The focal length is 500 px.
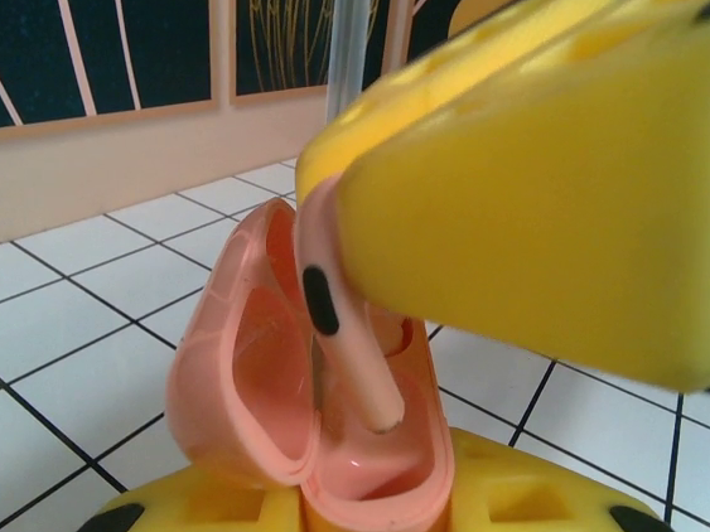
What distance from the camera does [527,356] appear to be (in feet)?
1.415

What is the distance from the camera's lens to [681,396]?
40.6 cm

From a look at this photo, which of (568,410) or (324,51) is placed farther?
(324,51)

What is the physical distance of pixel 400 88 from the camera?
0.250 feet

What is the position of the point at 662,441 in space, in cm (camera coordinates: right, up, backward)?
(22.8, -13.0, -36.0)

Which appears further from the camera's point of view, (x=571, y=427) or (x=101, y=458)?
(x=571, y=427)

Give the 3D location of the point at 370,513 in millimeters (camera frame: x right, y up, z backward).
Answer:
(2, -30, -61)

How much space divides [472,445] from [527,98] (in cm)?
5.5

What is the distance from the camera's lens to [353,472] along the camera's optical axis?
0.070 metres

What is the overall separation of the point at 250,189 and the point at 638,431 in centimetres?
53.4

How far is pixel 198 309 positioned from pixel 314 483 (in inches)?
1.11

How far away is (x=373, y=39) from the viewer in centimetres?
81.2

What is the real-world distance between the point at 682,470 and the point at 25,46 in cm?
64.3

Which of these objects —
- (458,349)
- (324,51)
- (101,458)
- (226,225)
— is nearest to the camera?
(101,458)

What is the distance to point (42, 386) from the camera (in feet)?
1.126

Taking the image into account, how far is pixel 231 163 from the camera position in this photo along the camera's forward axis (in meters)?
0.721

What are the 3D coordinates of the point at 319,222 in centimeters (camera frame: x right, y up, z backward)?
(-0.4, 0.5, -5.6)

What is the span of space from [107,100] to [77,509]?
0.428m

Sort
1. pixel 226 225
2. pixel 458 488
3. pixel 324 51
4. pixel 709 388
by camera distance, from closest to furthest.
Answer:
pixel 709 388
pixel 458 488
pixel 226 225
pixel 324 51

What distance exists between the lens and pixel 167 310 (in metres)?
0.432

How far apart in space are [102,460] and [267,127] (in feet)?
1.851

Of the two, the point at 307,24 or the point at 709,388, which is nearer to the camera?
the point at 709,388

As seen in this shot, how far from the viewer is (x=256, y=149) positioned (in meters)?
0.756
